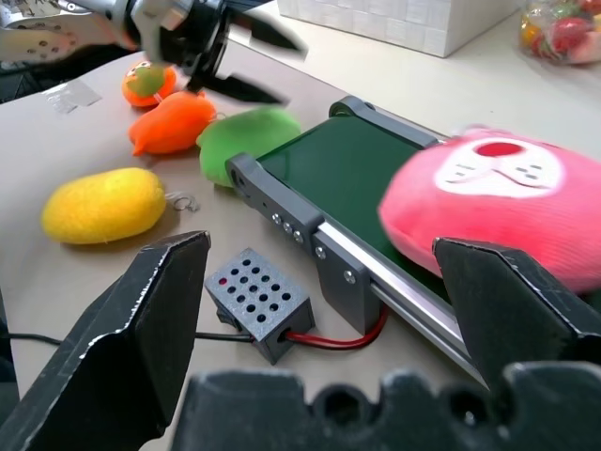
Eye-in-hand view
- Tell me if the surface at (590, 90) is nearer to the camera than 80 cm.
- Yes
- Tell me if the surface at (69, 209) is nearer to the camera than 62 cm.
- Yes
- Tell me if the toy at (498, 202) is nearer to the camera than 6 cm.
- No
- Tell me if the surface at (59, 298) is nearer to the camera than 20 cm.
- No
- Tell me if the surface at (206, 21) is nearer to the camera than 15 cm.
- No
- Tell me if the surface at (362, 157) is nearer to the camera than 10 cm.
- No
